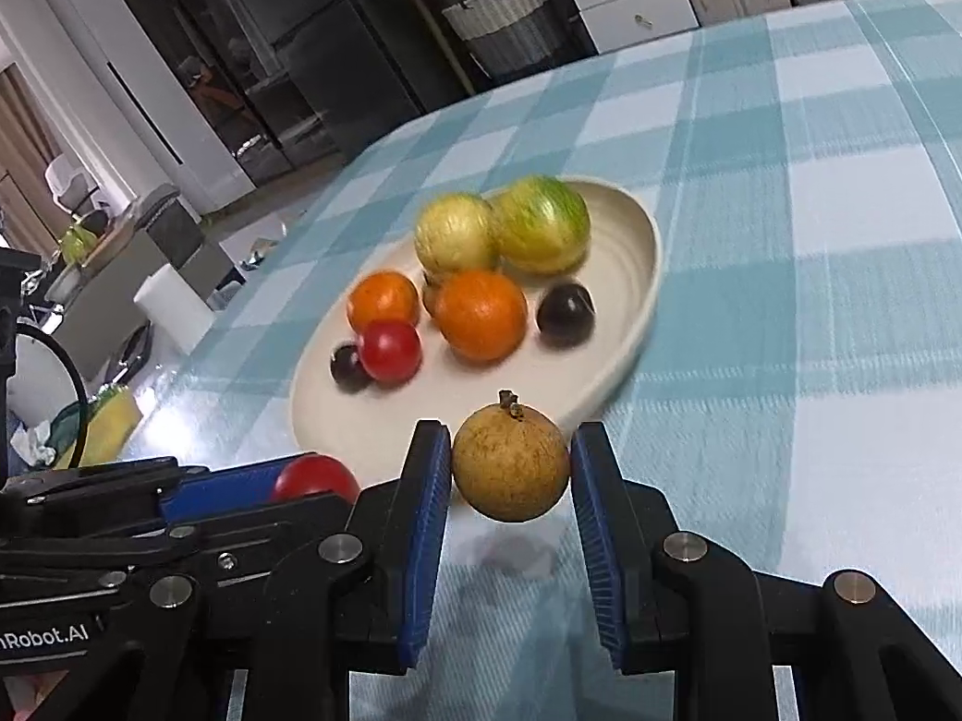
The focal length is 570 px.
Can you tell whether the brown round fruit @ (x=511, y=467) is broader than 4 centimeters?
no
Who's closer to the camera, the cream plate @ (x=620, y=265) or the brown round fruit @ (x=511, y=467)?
brown round fruit
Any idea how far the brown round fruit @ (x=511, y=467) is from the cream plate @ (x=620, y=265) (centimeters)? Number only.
16.9
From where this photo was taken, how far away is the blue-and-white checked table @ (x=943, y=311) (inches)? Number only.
6.5
